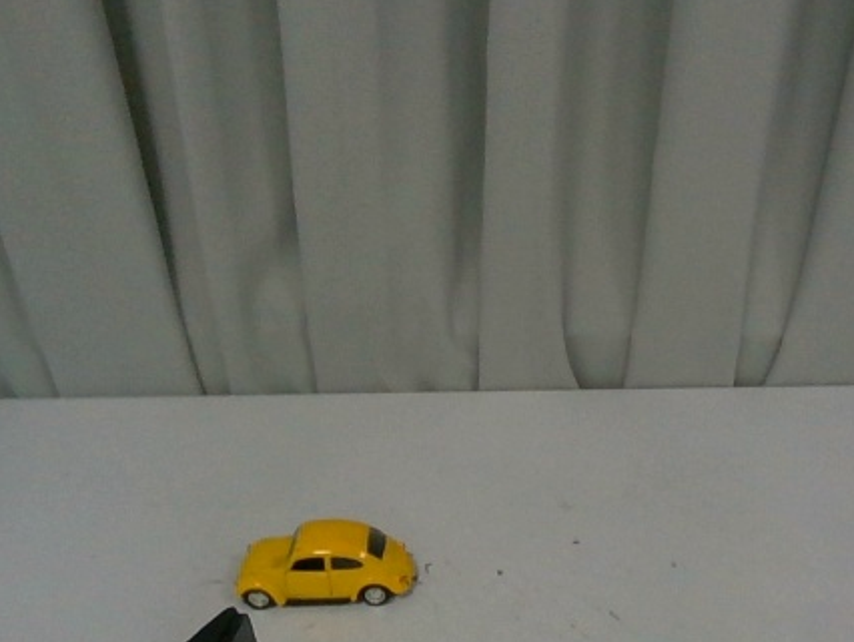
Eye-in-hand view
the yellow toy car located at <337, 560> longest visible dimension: 100 millimeters
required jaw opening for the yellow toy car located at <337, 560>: 47 millimeters
